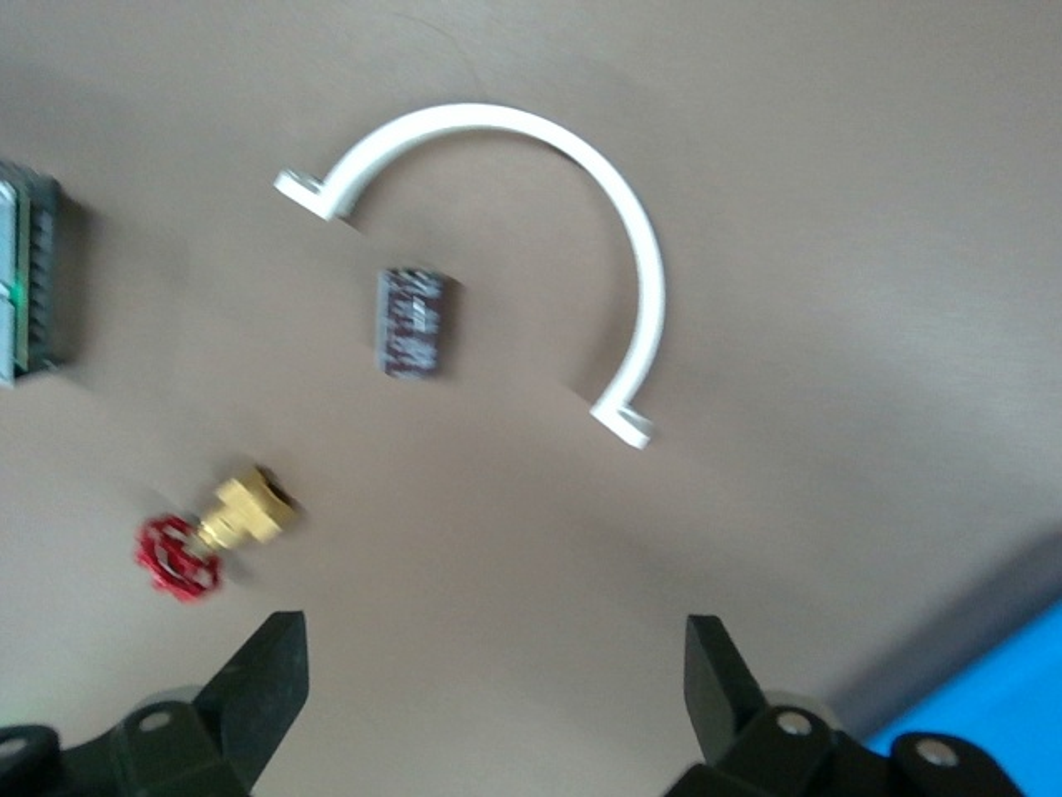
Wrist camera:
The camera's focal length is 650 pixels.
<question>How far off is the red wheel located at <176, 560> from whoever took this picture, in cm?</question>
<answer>34.2 cm</answer>
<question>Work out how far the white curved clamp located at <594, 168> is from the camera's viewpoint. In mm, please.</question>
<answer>260 mm</answer>
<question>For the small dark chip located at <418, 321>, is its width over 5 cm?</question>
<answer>No</answer>
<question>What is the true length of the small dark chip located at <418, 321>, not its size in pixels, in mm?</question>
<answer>48 mm</answer>
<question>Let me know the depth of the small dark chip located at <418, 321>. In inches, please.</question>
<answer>11.3 in</answer>
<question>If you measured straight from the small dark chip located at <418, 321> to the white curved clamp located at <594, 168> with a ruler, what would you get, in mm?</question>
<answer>99 mm</answer>
